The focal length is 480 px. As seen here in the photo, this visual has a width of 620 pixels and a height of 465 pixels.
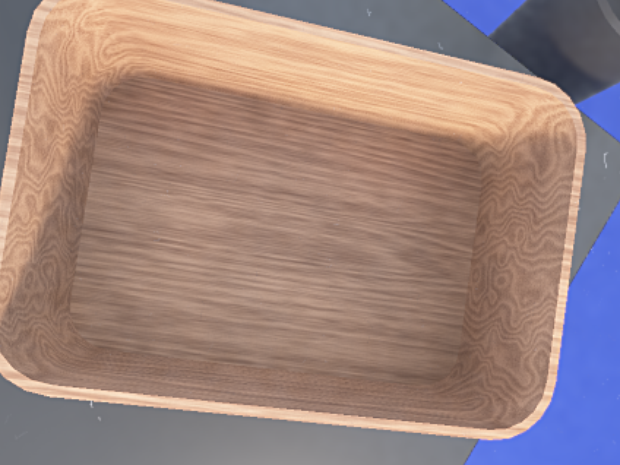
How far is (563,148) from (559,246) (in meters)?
0.044

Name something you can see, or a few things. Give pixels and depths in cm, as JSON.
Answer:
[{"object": "bin", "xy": [278, 220], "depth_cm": 26.6}]

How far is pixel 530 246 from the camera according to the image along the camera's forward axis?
0.227m

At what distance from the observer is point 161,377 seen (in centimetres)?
20.1

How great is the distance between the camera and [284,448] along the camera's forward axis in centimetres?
25.8

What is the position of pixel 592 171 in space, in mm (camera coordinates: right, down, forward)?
(175, -37, 302)

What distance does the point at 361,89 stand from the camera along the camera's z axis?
23.6 centimetres

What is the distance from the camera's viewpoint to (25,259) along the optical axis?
18.7 cm

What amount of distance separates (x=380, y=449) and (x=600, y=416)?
1061 mm

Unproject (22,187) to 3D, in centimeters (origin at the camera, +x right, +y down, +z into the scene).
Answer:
(-10.4, -1.6, 17.8)

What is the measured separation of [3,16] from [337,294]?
0.222 meters

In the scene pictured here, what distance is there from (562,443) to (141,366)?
1.132 meters

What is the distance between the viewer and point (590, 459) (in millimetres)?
1057

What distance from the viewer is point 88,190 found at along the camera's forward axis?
0.252 m

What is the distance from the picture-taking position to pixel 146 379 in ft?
0.639
